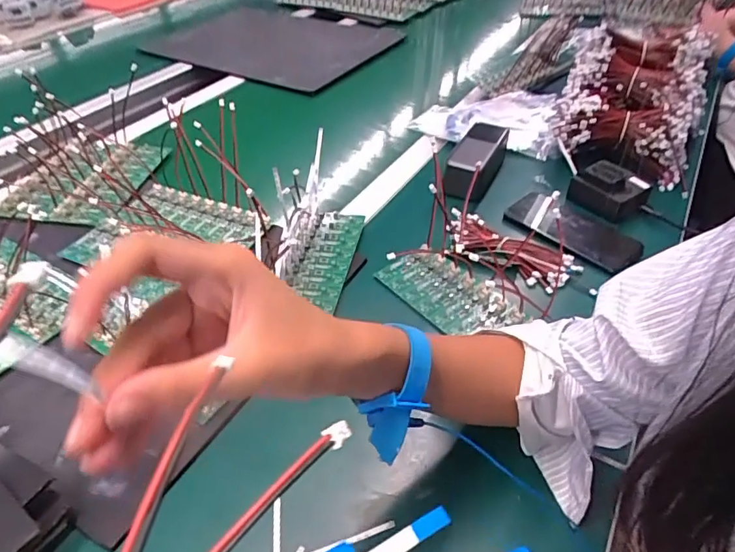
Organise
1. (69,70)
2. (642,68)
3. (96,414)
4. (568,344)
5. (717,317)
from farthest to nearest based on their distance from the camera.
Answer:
1. (69,70)
2. (642,68)
3. (568,344)
4. (717,317)
5. (96,414)

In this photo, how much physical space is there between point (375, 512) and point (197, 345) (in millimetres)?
232

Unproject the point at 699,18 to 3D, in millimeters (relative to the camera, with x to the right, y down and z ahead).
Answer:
(603, -467, 924)

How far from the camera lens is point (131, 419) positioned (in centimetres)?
18.4

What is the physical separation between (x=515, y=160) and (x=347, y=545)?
1.889 ft

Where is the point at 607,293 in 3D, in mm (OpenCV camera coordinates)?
(157, 12, 334)

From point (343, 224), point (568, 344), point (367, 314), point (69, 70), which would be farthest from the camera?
point (69, 70)

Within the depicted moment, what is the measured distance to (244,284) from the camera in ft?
0.709

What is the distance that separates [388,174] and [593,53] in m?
0.359

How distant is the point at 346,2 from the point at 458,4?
37.5 centimetres

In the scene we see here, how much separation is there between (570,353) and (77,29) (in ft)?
4.637

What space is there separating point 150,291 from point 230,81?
1.824 feet

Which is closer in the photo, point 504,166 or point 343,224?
point 343,224

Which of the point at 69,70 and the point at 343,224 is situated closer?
the point at 343,224

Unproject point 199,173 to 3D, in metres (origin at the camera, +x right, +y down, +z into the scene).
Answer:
(-0.208, -0.127, 0.632)

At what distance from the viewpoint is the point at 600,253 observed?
0.580 m

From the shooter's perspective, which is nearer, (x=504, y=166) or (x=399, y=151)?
(x=504, y=166)

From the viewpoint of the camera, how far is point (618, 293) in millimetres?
330

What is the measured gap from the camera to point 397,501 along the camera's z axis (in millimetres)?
390

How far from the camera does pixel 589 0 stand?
125.3 centimetres

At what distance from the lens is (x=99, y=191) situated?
2.272 ft

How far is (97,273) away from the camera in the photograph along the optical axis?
17.9cm

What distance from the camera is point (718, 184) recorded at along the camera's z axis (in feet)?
3.517
